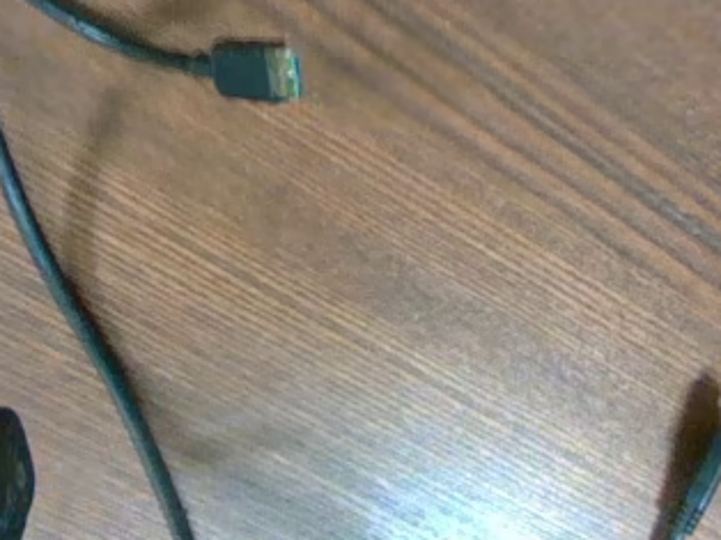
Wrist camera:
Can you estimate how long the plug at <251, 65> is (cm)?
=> 2.5cm
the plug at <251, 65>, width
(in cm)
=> 1.6cm
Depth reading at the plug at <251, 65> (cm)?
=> 20.3cm
